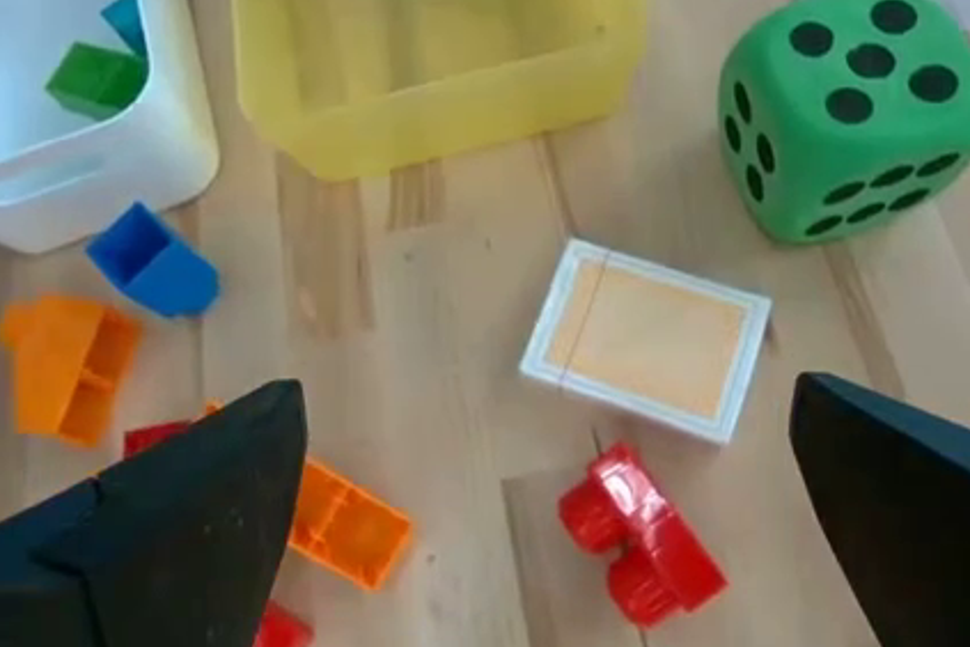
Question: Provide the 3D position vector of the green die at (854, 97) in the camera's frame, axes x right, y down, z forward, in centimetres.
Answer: (13.3, -7.2, 27.6)

